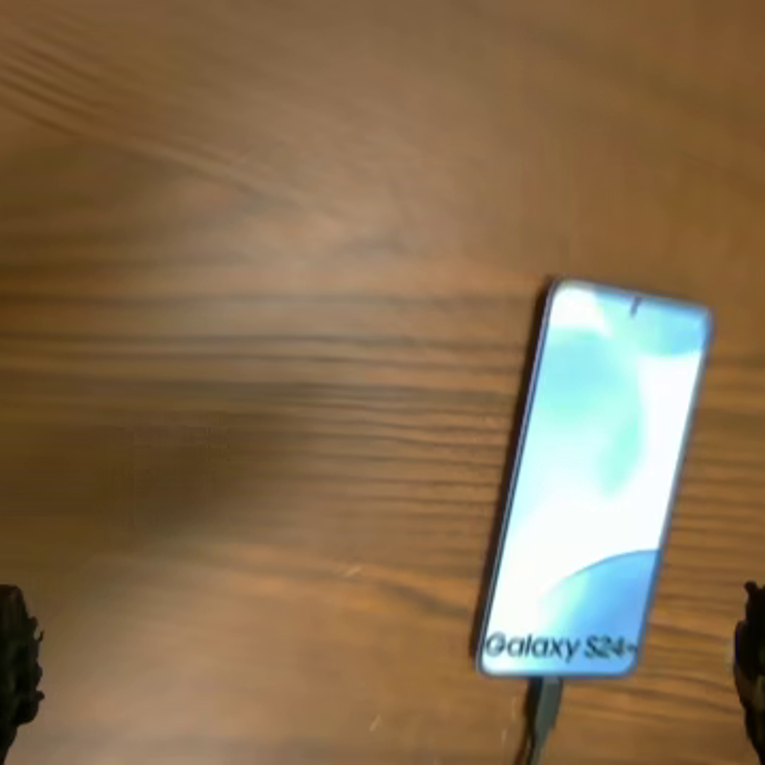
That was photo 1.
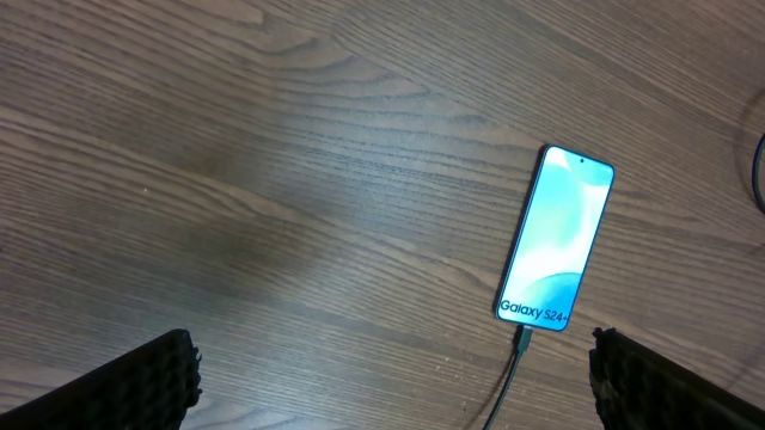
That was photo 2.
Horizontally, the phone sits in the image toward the right.
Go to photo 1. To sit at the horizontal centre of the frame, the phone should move left.
